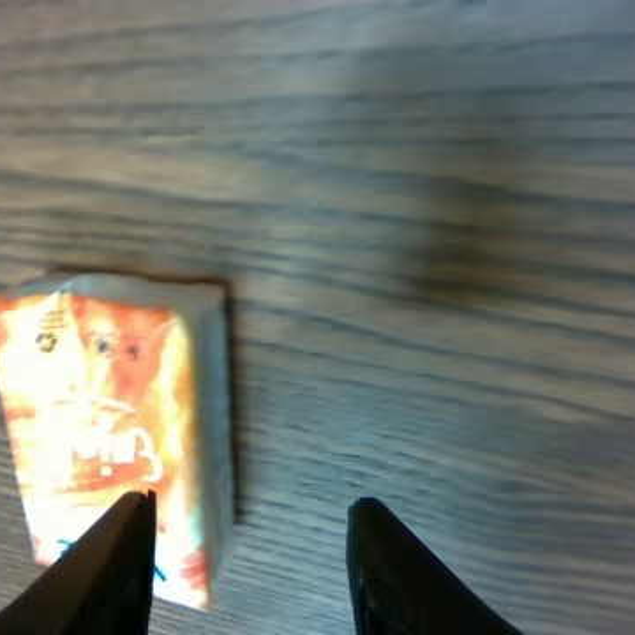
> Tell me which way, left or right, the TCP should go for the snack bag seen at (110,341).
Confirmed: left.
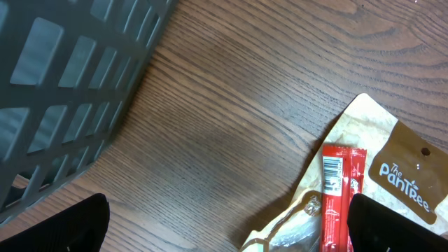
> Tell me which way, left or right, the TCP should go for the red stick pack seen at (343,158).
Confirmed: right.
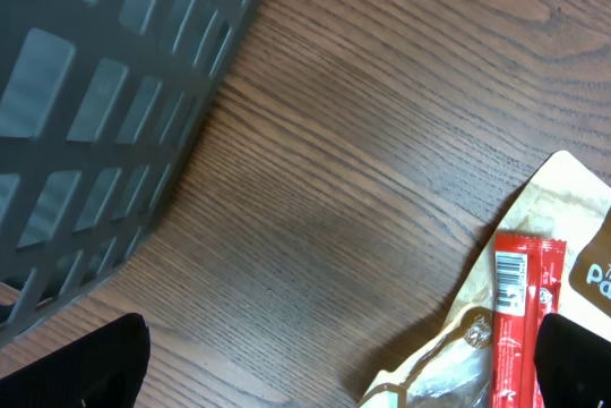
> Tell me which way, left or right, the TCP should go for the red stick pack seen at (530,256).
Confirmed: right.
